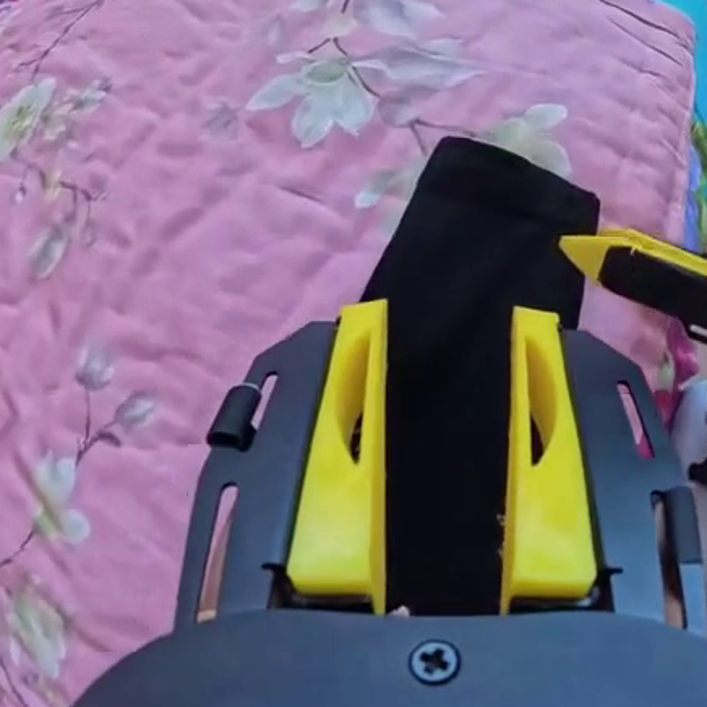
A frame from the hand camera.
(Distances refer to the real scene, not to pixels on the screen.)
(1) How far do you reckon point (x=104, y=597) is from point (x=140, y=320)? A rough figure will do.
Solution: 189 millimetres.
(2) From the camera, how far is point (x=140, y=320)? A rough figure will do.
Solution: 310 millimetres.
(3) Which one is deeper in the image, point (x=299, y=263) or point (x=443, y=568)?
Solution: Point (x=299, y=263).
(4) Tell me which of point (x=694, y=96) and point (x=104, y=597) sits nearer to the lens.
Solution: Point (x=104, y=597).
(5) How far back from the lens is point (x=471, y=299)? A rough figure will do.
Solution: 281 millimetres.
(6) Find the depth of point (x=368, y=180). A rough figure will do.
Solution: 319 millimetres.
